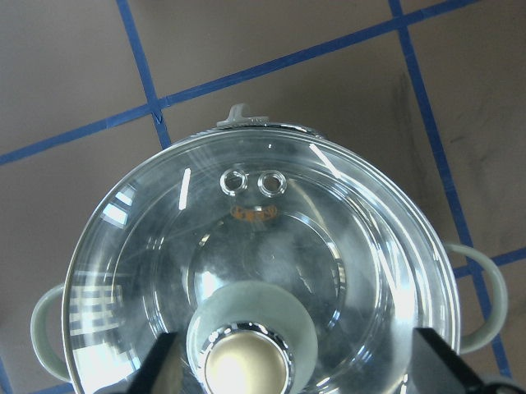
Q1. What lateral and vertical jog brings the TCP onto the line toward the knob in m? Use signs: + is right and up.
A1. [-0.020, -0.016]

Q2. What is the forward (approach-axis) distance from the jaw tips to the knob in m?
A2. 0.006

